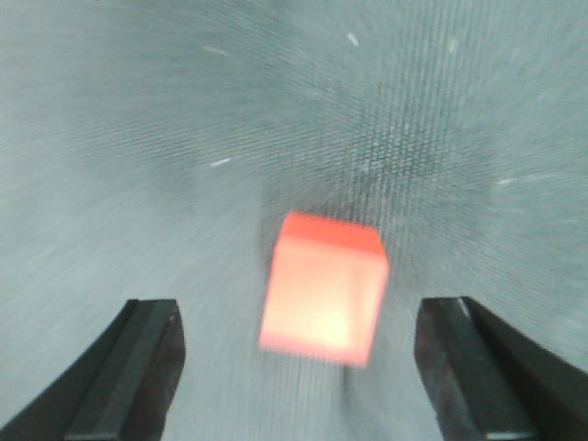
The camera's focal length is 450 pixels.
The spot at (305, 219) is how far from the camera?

17.1 cm

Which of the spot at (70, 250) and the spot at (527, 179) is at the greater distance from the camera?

The spot at (70, 250)

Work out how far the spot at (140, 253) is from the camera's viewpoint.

18.8 cm

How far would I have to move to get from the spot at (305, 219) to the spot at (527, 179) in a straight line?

8.1 cm

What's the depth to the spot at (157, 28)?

16.4 cm

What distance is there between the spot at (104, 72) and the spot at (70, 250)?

7.5 cm

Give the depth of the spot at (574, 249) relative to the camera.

16.9 cm

